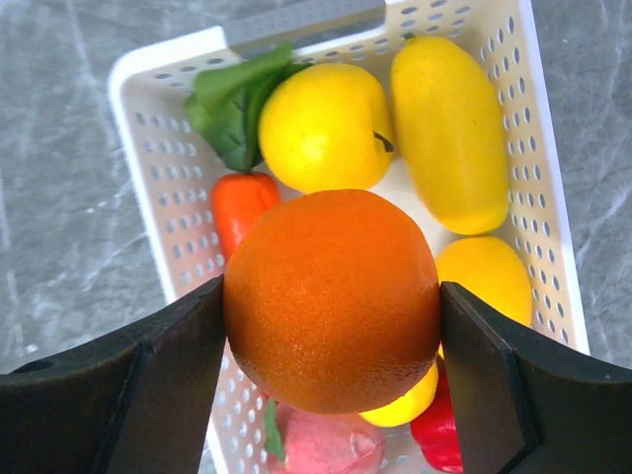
| point <465, 332> distance from lens | 109 mm |
| point <343, 30> distance to camera | 230 mm |
| point <395, 351> range from camera | 120 mm |
| depth of point <314, 277> | 118 mm |
| spatial distance point <395, 351> to point <451, 65> | 166 mm |
| Distance (point <314, 277>, point <343, 30>) | 167 mm |
